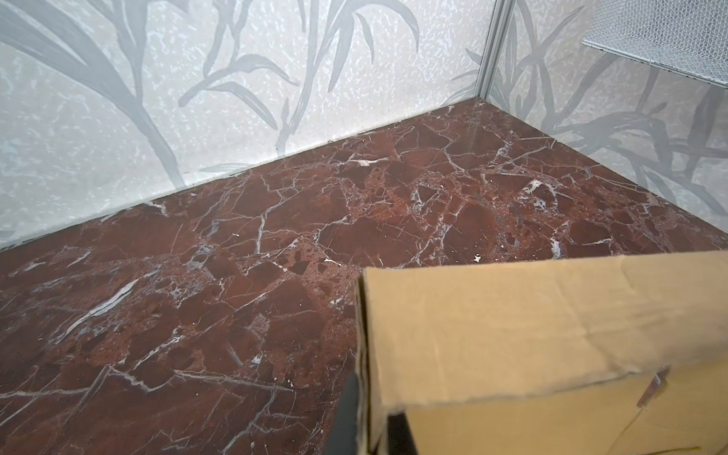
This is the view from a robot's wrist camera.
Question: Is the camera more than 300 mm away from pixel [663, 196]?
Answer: Yep

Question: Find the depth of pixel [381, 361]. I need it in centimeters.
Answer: 7.2 cm

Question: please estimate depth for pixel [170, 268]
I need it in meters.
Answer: 0.433 m

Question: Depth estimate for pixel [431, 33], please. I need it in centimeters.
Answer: 66.5 cm

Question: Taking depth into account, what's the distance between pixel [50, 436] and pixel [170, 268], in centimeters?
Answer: 19.4 cm

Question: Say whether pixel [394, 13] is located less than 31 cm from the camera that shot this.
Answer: Nope

